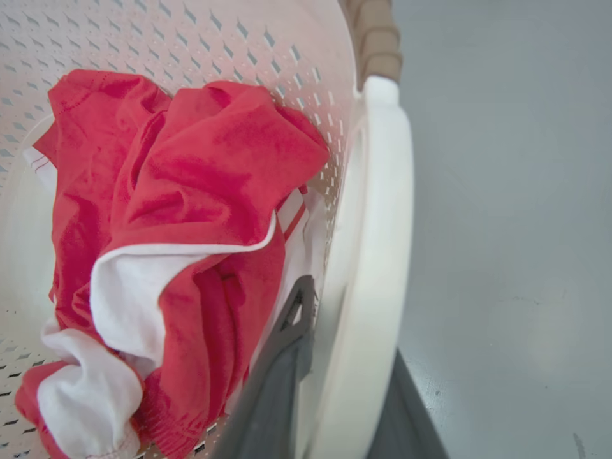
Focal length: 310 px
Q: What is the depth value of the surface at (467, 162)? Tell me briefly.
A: The surface at (467, 162) sits about 314 mm away.
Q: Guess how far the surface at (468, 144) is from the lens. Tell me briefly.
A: Roughly 319 mm.
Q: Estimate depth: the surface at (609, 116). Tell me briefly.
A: It's roughly 289 mm from the lens.
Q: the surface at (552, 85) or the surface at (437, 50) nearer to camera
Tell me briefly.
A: It looks like the surface at (552, 85) is nearer.
